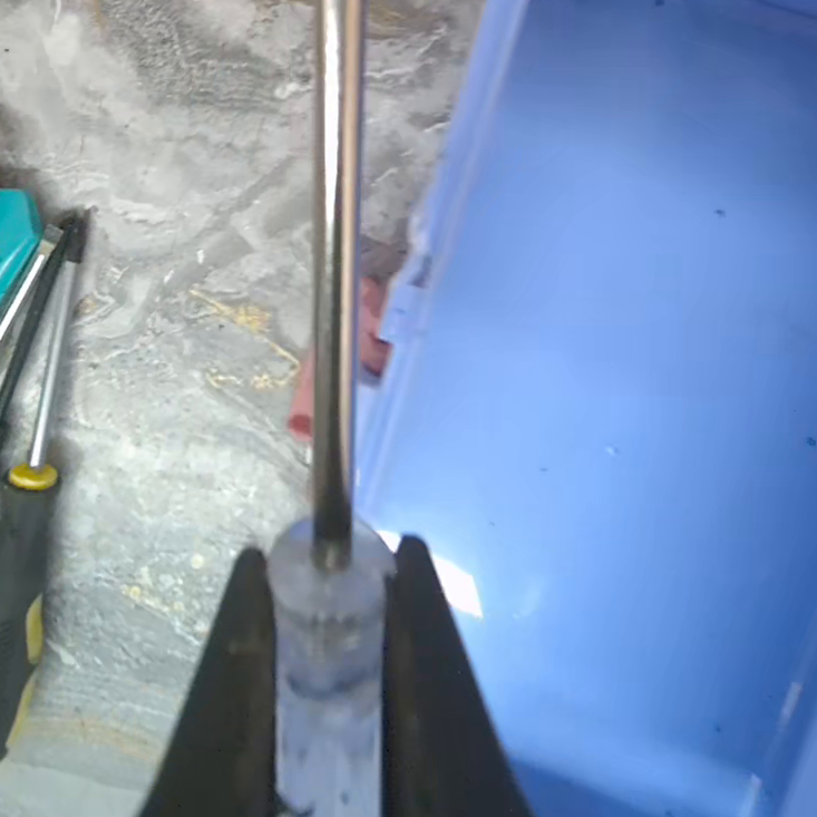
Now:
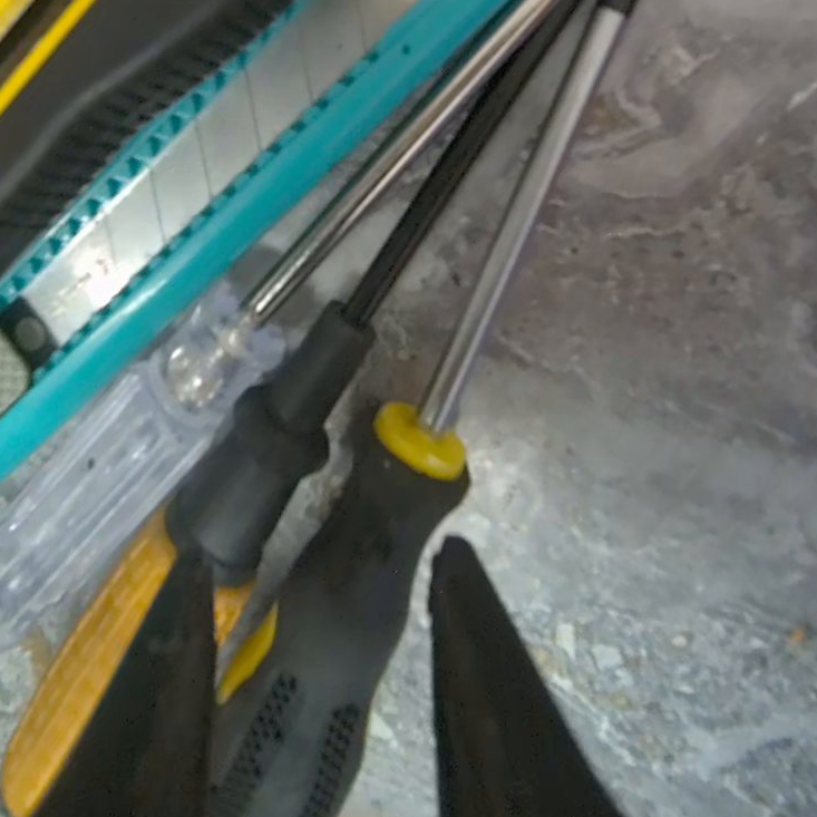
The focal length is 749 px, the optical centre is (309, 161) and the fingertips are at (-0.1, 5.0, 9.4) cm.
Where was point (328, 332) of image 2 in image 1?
out of view
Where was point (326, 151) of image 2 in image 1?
out of view
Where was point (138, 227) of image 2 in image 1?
out of view
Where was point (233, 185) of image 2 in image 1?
out of view
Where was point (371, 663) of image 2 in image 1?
[22, 597]
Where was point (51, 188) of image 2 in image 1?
out of view
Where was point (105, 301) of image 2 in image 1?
out of view
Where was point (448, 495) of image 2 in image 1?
[46, 497]
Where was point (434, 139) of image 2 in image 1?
[11, 331]
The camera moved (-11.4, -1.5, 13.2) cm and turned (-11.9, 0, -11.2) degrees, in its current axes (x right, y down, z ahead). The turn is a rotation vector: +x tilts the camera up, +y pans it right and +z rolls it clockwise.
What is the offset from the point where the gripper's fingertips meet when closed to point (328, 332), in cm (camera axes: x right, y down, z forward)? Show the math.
Match in image 1: out of view, so can't triangulate
Depth by eye ~ 11.1 cm
Right of the camera = (x - centre x) * depth / focal length = (328 - 309) * 11.1 / 749 = 0.3 cm
Down from the camera = (y - centre y) * depth / focal length = (332 - 161) * 11.1 / 749 = 2.5 cm
Offset = (right, down, depth) - fingertips = (0.3, 2.5, 11.1) - (-0.1, 5.0, 9.4) = (0.4, -2.5, 1.7) cm
Between the fingers? no
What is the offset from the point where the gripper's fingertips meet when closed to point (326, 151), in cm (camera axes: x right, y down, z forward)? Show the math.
Match in image 1: out of view, so can't triangulate
Depth by eye ~ 10.0 cm
Right of the camera = (x - centre x) * depth / focal length = (326 - 309) * 10.0 / 749 = 0.2 cm
Down from the camera = (y - centre y) * depth / focal length = (151 - 161) * 10.0 / 749 = -0.1 cm
Offset = (right, down, depth) - fingertips = (0.2, -0.1, 10.0) - (-0.1, 5.0, 9.4) = (0.3, -5.1, 0.6) cm
Between the fingers? no
